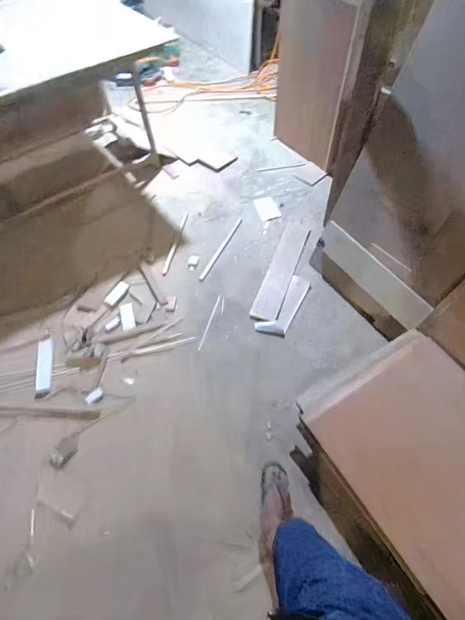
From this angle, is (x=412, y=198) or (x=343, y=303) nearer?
(x=412, y=198)

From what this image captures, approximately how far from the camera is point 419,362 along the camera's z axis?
1.500 meters

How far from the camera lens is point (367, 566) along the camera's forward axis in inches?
48.56

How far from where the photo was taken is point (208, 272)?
198.7 cm

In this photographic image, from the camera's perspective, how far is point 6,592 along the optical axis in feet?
3.958

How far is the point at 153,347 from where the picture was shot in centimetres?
174.1

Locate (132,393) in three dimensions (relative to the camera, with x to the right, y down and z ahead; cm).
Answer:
(-47.0, 38.9, 162.0)

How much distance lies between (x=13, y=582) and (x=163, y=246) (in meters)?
1.900

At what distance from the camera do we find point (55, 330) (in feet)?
5.790

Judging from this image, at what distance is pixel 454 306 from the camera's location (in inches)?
54.47

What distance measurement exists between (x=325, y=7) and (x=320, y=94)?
41.2 cm

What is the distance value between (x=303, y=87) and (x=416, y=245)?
1.248m

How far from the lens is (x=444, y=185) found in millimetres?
1402

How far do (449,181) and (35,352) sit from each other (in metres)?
2.000

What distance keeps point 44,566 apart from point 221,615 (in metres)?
0.663

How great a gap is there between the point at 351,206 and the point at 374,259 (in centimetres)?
29.0

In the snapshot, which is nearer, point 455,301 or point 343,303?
point 455,301

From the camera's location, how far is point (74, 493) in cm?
138.7

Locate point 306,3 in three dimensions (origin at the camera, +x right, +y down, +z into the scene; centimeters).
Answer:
(37.8, -157.5, 177.6)

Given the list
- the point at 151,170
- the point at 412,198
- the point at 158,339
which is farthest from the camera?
the point at 151,170

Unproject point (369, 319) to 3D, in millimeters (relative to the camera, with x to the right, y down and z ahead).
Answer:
(681, 46, 1719)

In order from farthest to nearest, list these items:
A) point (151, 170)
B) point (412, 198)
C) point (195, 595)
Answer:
point (151, 170) > point (412, 198) > point (195, 595)
